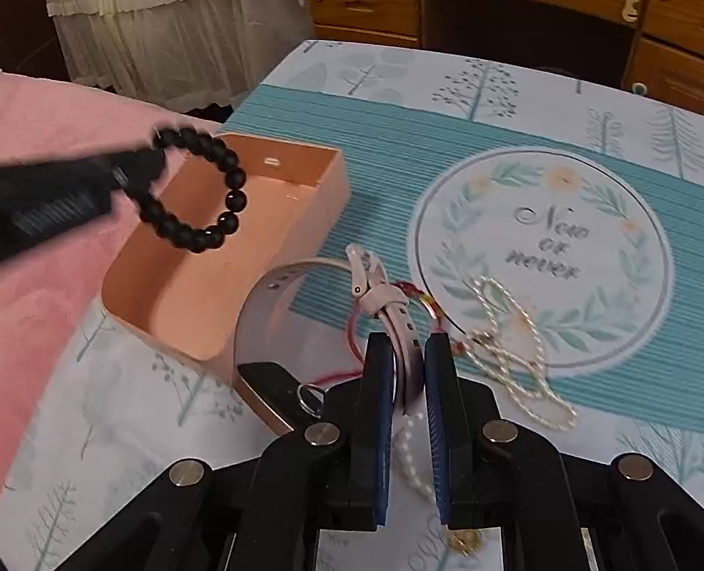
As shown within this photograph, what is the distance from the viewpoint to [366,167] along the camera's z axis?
1.199 ft

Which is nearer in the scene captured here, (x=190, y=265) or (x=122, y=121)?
(x=190, y=265)

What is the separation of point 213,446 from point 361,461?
22.0 centimetres

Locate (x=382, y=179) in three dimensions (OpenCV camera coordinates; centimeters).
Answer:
(2.4, -8.7, 35.6)

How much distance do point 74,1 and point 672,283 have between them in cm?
216.6

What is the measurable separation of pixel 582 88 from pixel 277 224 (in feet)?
1.131

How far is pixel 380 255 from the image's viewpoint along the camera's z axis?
31.7cm

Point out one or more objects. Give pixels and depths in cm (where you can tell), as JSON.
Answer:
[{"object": "white pearl strand", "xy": [518, 358]}, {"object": "pale pink watch", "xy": [386, 305], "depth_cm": 13.3}]

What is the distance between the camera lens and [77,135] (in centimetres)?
72.5

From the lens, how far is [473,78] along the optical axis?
16.41 inches

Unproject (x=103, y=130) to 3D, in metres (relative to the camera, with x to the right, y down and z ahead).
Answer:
(-0.488, -0.279, 0.711)

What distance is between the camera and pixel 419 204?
33.6cm

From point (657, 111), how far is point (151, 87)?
5.593 ft

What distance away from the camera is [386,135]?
0.384m

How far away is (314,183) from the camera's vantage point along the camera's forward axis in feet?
1.134

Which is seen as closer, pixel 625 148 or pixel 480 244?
pixel 480 244

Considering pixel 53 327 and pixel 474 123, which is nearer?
pixel 474 123

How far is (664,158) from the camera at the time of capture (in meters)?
0.323
